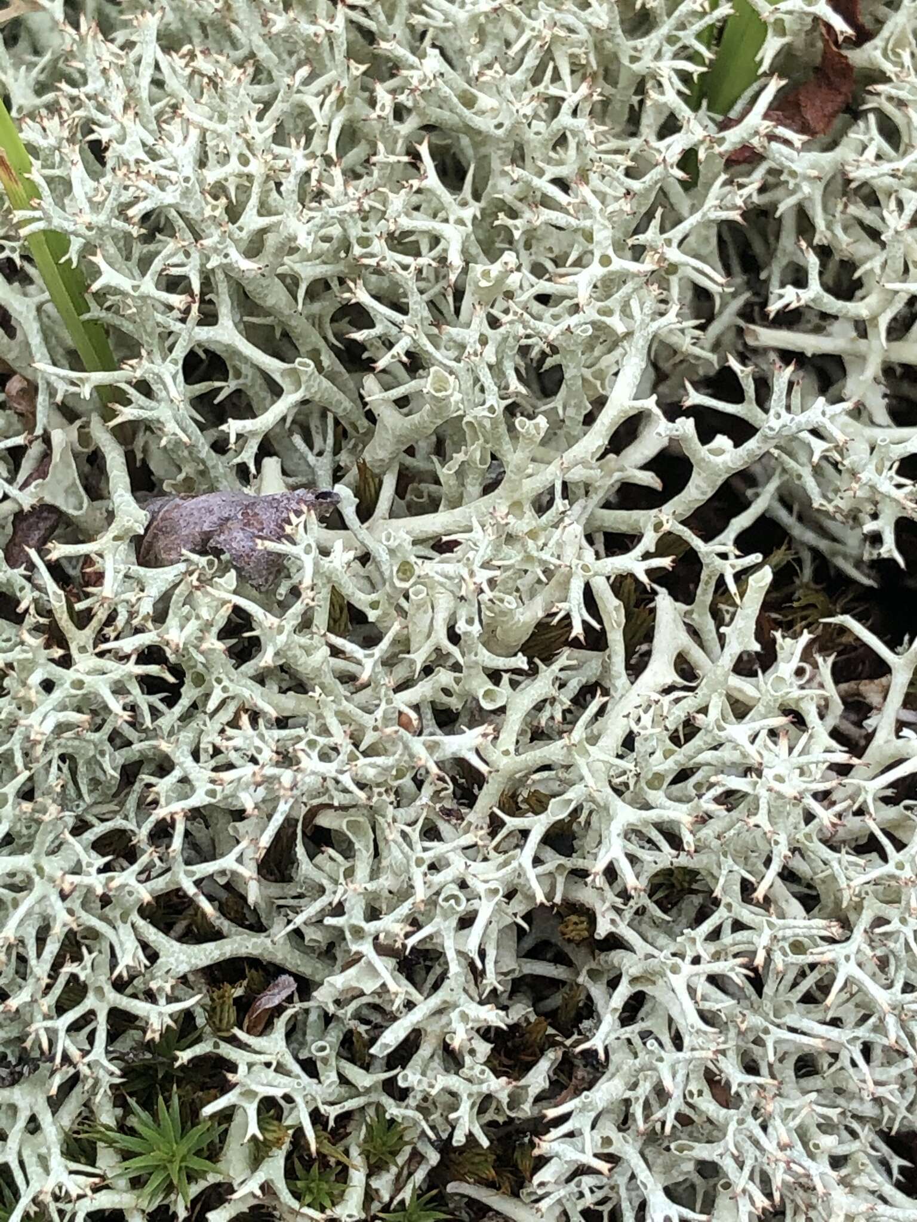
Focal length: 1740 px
Q: What distance separates the dead leaf fragment at (807, 102) from the camera?
A: 17.6 centimeters
